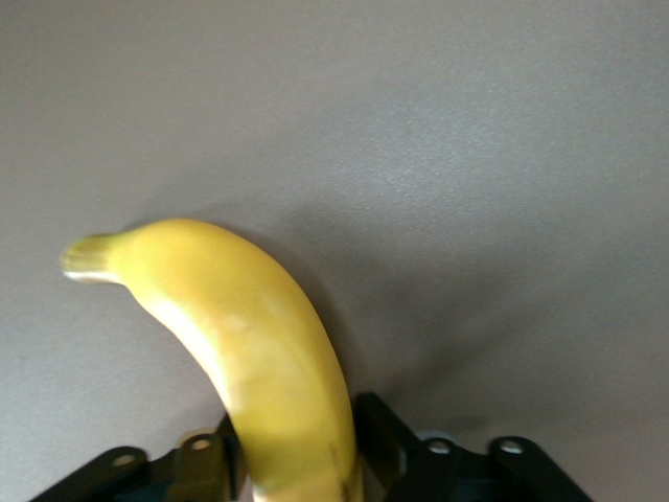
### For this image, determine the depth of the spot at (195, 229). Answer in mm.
Approximately 125 mm.

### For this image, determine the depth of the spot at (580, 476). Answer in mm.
Approximately 132 mm.

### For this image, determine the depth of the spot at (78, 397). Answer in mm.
Approximately 158 mm.

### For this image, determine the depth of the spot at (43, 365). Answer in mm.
Approximately 160 mm.

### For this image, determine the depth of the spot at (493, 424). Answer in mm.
Approximately 135 mm.

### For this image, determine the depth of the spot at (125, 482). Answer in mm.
Approximately 104 mm.

